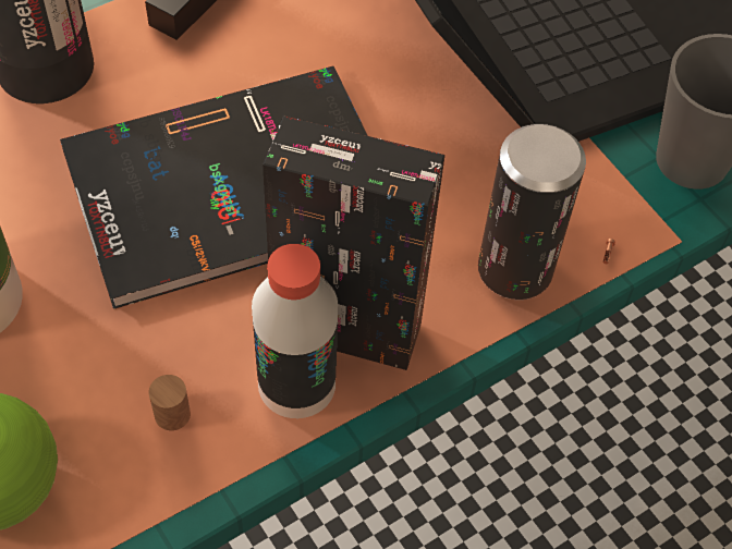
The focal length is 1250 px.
Between the bottle seen at [295, 333] and point [529, 471], the one lying at greater depth is point [529, 471].
The book seen at [191, 183] and the can seen at [529, 209] differ in depth, and the closer of them is the can.
The camera depth at point [544, 29] is 99 cm.
